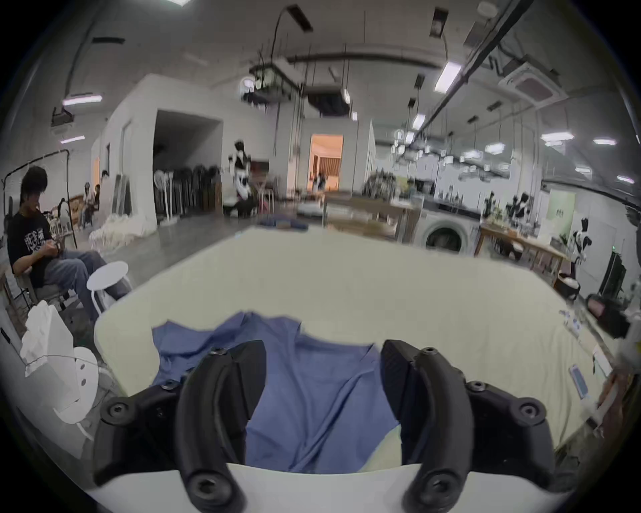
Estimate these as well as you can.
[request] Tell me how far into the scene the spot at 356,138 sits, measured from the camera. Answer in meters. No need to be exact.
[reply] 5.41 m
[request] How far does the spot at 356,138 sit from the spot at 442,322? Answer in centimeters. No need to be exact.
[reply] 648 cm
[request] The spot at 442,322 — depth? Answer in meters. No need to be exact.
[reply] 0.45 m
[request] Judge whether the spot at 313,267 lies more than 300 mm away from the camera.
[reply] yes
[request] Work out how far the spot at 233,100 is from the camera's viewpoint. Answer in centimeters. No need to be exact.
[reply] 357 cm
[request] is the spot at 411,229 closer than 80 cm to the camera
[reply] no
